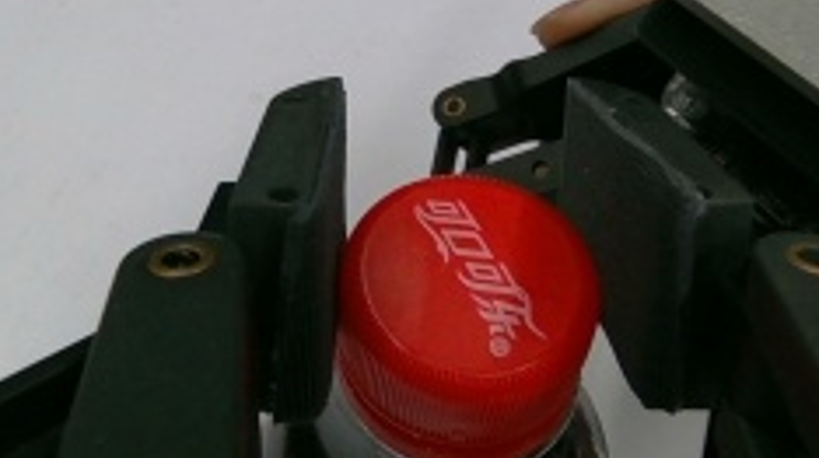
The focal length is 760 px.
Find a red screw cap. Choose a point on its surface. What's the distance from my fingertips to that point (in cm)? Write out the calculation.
Where the fingertips would meet: at (470, 150), depth ≈ 11.2 cm
Red screw cap: at (467, 312), depth ≈ 8.7 cm
Forward = object depth - fingertip depth = 8.7 - 11.2 = -2.5 cm
Right of the fingertips ≈ -0.2 cm
Down from the fingertips ≈ 1.8 cm
Distance = √(forward² + right² + down²) = √((-2.5)² + (-0.2)² + 1.8²) = 3.1 cm
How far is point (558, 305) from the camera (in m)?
0.089
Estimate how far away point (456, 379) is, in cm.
8.2
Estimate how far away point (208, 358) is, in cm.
6.2
